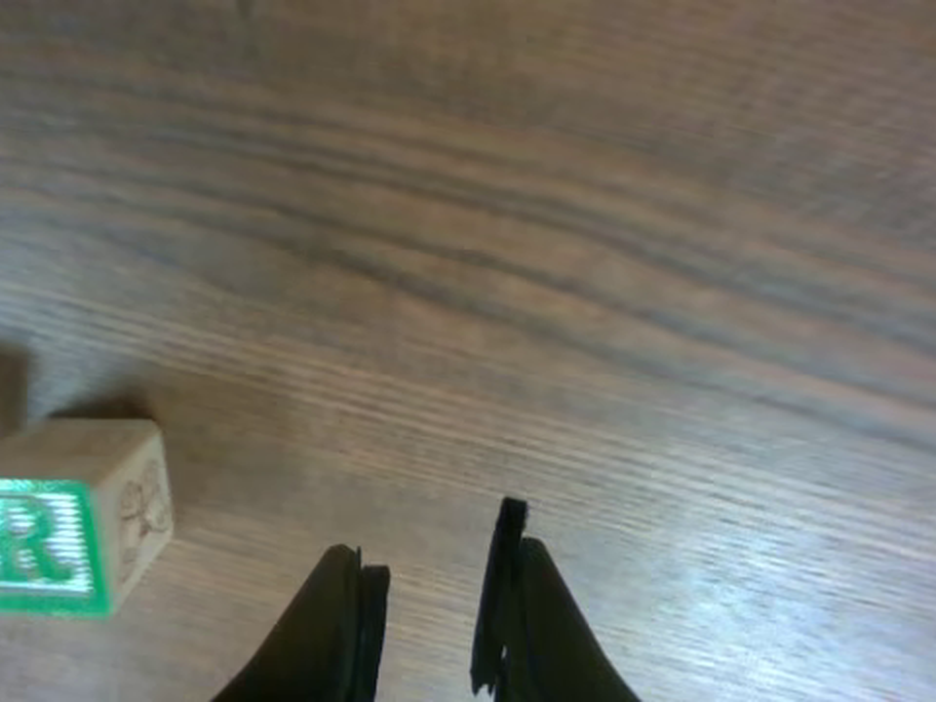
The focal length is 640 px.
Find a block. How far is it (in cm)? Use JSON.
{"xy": [57, 509], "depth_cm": 11.6}
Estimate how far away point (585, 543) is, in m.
0.14
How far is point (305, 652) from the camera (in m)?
0.06
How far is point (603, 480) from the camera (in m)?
0.14
